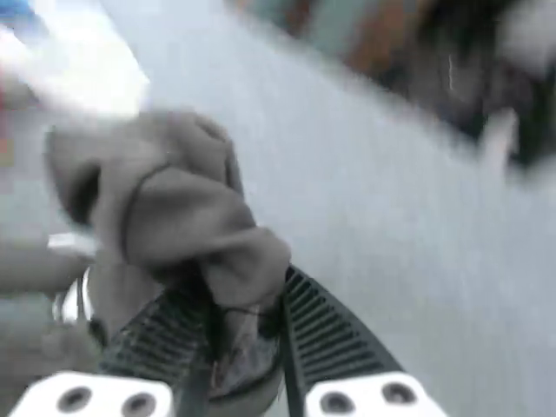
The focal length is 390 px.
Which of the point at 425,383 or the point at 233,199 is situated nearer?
the point at 233,199

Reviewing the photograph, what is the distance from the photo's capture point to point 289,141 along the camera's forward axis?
0.391 meters

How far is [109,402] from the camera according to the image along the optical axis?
69mm

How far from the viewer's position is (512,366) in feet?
1.189

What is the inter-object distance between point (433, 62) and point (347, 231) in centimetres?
133.0

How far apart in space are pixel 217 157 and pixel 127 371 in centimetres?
5.6

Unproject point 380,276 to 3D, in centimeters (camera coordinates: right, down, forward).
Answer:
(9.8, 6.8, 36.6)

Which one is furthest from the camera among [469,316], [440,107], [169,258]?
[440,107]

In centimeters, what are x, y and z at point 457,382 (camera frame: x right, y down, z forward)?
(16.2, 15.8, 34.9)

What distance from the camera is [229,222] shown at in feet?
0.347

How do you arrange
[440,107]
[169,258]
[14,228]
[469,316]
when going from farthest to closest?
[440,107]
[469,316]
[14,228]
[169,258]

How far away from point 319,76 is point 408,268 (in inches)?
8.58

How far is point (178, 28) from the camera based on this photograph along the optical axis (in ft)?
1.356

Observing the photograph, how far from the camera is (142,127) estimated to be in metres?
0.105

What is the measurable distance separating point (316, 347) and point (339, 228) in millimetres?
286

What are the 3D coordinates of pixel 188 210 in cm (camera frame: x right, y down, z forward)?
(-2.2, 0.2, 10.3)

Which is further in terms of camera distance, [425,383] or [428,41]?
[428,41]

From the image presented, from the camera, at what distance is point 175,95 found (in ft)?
1.273

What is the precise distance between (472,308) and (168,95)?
353mm

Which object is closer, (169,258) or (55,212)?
(169,258)

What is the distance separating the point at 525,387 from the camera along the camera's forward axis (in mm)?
358

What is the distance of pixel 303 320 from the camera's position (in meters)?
0.100

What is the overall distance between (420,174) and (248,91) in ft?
0.637
